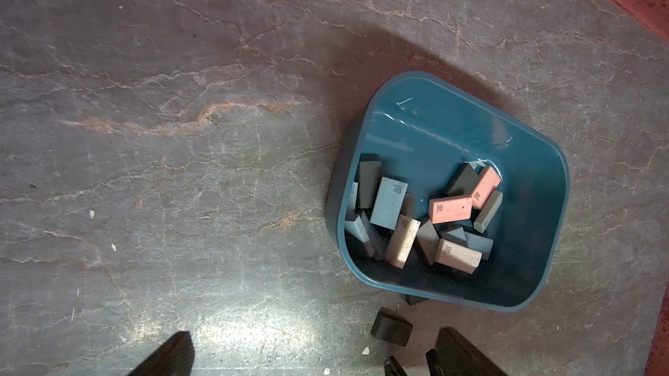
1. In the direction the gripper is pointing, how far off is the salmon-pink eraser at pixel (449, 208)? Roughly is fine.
around 0.18 meters
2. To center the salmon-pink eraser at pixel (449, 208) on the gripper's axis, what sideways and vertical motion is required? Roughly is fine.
right: 0.15 meters, then down: 0.04 meters
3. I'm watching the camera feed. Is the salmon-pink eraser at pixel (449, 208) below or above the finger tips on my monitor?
above
